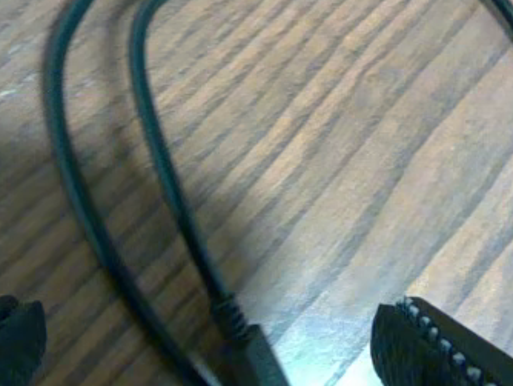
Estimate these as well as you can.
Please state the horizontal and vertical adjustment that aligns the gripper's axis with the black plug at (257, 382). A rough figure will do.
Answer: right by 1 cm and down by 2 cm
